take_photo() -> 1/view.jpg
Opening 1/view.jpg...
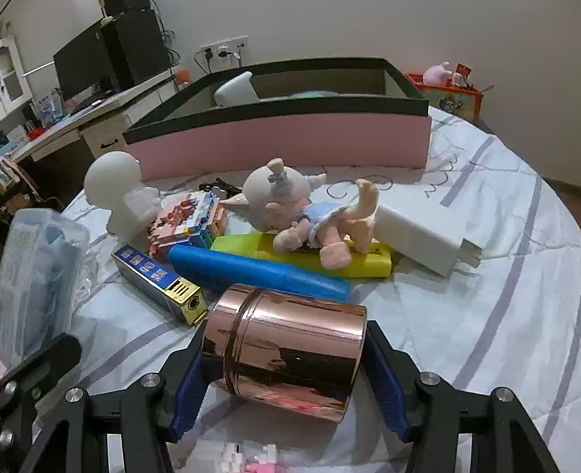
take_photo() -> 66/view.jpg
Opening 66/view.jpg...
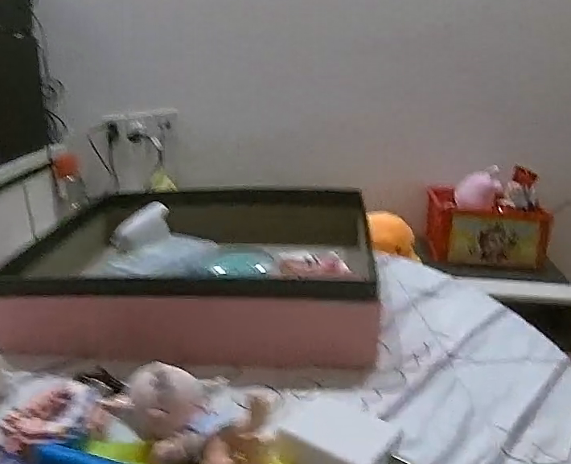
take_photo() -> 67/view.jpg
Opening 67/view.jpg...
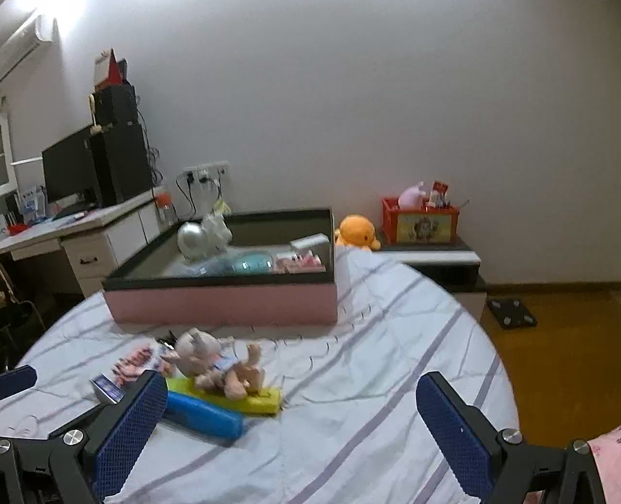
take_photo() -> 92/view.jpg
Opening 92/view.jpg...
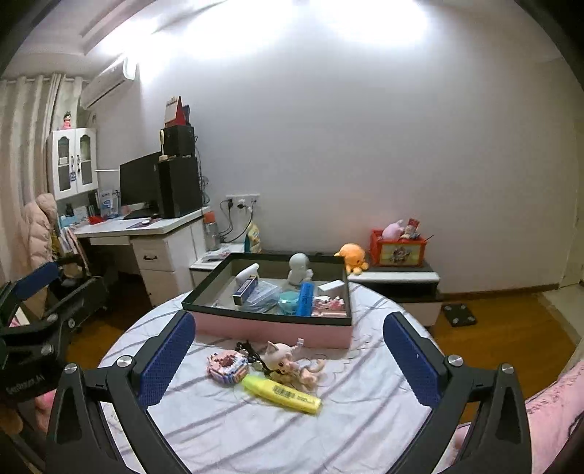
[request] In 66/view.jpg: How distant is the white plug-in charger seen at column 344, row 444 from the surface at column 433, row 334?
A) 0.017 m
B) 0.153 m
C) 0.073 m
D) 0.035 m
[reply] B
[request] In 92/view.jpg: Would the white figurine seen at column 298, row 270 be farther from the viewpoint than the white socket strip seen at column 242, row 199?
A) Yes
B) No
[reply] B
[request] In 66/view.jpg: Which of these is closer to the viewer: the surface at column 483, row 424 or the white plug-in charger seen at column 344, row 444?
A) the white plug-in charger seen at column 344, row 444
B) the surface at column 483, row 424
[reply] A
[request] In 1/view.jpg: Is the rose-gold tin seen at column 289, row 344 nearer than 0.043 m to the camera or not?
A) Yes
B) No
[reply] B
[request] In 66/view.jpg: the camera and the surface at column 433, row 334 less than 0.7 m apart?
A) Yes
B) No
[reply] A
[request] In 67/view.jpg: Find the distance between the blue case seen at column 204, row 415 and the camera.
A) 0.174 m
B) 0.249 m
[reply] A
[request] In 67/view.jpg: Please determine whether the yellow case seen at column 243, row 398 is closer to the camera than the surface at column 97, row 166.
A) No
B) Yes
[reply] B
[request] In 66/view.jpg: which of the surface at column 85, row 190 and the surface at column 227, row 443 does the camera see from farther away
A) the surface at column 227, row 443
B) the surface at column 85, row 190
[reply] B
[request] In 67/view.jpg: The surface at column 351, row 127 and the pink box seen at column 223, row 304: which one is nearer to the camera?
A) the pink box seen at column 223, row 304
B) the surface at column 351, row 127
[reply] A
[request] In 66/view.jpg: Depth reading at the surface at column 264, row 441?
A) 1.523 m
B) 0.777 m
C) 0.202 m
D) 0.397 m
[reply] C
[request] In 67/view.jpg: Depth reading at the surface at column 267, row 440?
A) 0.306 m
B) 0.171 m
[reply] B
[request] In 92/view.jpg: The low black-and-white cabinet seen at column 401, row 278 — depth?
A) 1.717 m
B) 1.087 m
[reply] B
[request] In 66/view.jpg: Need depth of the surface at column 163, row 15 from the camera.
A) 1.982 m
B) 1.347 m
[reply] B
